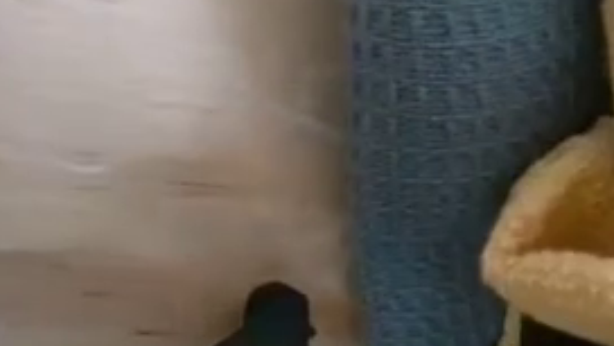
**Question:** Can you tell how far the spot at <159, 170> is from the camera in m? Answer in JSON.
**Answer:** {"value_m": 0.089}

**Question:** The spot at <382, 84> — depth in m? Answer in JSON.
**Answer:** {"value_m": 0.091}

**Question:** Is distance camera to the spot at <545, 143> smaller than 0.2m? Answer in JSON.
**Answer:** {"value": true}

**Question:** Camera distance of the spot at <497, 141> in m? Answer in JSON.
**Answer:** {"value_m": 0.093}

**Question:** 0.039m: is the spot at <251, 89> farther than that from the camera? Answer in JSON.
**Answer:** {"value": true}

